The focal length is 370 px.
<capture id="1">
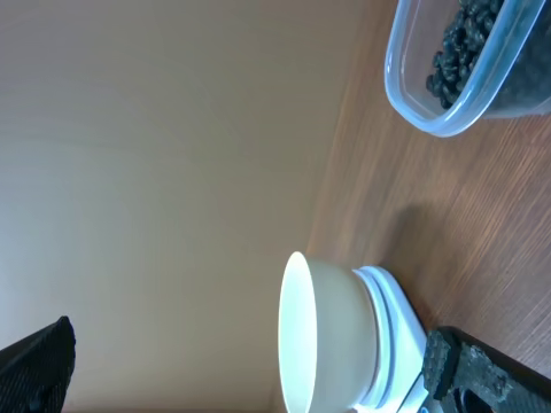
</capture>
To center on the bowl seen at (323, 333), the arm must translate right.
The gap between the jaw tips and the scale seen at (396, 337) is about 28.0 centimeters.
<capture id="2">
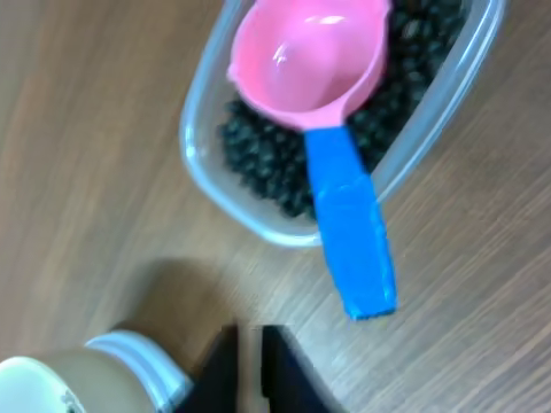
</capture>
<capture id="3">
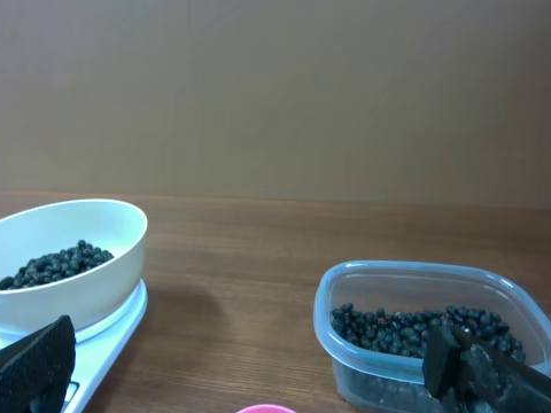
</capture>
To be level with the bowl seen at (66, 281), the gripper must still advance 15.0 centimeters.
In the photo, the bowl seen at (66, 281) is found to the left of the gripper.
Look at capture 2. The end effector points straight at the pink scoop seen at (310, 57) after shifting 2.9 centimeters to the right and 6.1 centimeters up.
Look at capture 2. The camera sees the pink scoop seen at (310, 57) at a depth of 19.8 centimeters.
